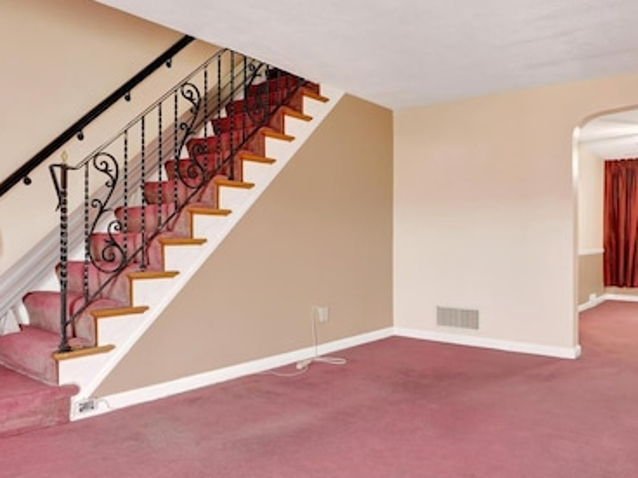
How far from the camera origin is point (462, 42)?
3.53 metres

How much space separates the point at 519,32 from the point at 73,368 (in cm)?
348

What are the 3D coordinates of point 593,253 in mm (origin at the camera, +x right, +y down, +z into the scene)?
(4467, 241, 7956)

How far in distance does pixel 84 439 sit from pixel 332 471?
1.40 metres

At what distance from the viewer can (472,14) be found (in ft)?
10.1

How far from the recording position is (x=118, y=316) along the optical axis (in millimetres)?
3366

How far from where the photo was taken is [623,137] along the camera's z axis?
21.7ft

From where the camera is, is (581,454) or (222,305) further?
(222,305)

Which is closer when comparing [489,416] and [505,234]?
[489,416]

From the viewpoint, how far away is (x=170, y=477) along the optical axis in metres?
2.37

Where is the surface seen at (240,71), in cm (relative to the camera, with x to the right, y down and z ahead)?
(-80, -174, 550)

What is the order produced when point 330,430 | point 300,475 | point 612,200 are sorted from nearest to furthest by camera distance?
point 300,475 → point 330,430 → point 612,200

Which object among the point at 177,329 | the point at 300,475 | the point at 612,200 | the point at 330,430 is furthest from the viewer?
the point at 612,200

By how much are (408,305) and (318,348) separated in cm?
128

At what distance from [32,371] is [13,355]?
0.25 meters

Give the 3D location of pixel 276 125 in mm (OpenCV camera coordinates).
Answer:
(-346, -966, 4470)

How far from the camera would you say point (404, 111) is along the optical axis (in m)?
5.52

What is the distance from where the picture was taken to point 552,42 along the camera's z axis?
3.45 m

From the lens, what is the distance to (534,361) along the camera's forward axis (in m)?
4.28

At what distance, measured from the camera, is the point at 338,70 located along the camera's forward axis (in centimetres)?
425

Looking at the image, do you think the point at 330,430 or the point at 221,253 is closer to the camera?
the point at 330,430

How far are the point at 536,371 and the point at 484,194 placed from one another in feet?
5.84

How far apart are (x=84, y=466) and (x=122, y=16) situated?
143 inches
